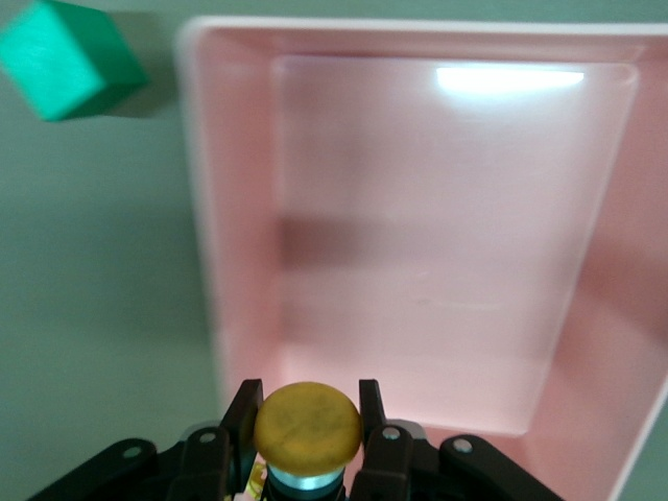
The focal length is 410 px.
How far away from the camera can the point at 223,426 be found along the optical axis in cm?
12.3

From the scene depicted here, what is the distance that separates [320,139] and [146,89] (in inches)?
4.99

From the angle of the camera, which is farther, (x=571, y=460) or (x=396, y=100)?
(x=571, y=460)

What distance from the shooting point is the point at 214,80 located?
188mm

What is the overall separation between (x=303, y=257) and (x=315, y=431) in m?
0.19

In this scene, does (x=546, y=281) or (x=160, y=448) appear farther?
(x=160, y=448)

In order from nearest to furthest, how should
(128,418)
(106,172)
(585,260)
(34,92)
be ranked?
(34,92) < (585,260) < (106,172) < (128,418)

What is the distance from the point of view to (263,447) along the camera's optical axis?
0.14 meters

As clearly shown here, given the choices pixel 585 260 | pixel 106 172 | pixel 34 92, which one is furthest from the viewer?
pixel 106 172

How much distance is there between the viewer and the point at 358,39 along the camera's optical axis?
188 millimetres

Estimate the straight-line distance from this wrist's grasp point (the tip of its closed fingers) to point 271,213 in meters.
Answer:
0.16

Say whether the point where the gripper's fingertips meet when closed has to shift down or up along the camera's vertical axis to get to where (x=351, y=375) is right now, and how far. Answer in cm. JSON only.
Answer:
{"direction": "down", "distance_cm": 4.9}

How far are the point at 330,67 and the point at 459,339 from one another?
0.741ft

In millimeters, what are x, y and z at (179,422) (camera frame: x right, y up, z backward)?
(-163, -176, -416)

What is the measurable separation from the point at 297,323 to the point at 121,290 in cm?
16.0

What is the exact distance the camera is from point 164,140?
292 millimetres

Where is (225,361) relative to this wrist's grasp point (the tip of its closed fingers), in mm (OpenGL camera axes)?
(-55, -6, -78)

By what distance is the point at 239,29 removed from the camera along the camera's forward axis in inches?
6.80

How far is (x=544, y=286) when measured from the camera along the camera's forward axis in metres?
0.30

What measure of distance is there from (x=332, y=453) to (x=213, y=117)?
155mm

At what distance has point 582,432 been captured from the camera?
277mm

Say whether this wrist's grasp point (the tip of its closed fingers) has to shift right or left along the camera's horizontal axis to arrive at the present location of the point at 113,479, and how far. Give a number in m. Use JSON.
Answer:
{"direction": "left", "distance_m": 0.043}

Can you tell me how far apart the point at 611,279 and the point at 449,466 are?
21.2 cm

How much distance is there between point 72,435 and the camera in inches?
17.73

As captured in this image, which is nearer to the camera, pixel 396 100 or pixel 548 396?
pixel 396 100

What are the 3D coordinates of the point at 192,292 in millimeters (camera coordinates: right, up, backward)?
(-123, -35, -345)

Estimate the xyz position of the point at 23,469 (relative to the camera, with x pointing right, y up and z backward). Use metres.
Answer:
(-0.382, -0.265, -0.490)
